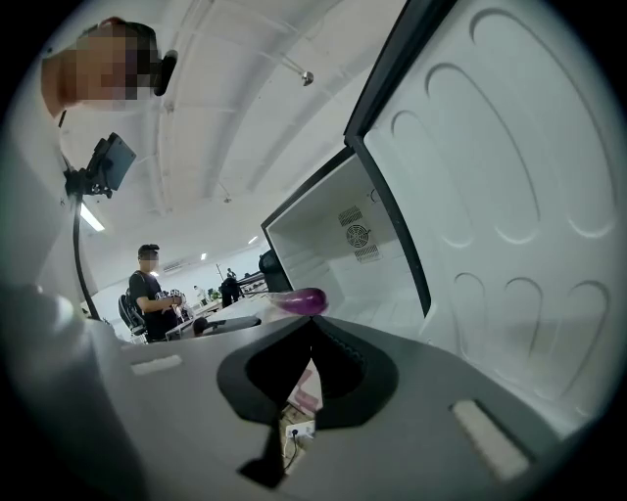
Q1. In terms of distance from the camera, does the spot at 420,221 exceed the spot at 285,265? Answer in JSON.
A1. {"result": false}

Q2. distance from camera to the spot at 200,274, in inches? Answer in JSON.
A2. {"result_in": 180.0}

Q3. Need depth of the spot at 231,239 from the camera. Use inches. Answer in JSON.
A3. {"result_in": 192.2}

Q4. Along the viewing direction, how far away is the spot at 418,280, in inches? Answer in JSON.
A4. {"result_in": 7.1}

Q5. depth of the spot at 381,311
Use inches. Answer in JSON.
A5. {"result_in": 17.8}

Q6. Check whether the distance from the camera to the spot at 205,204 is below 200 in. Answer in JSON.
A6. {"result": true}

Q7. Let me check the distance from the spot at 418,280 to the spot at 420,221. Use inches. Answer in JSON.
A7. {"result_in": 3.4}

Q8. Taking depth into account, what's the distance between the spot at 205,204 and the spot at 381,311, in inches? Answer in JSON.
A8. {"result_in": 193.6}

